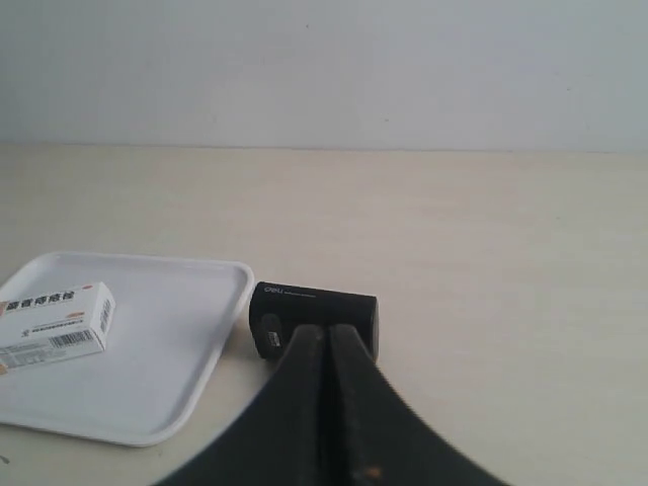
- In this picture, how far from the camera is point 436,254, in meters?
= 0.492
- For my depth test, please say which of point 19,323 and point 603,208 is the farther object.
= point 603,208
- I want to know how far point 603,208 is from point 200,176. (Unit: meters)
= 0.483
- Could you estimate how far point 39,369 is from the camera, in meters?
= 0.427
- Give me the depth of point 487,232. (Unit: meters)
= 0.511
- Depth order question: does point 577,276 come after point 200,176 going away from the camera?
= nope
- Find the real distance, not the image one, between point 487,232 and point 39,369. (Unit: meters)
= 0.431
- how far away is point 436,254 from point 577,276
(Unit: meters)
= 0.123
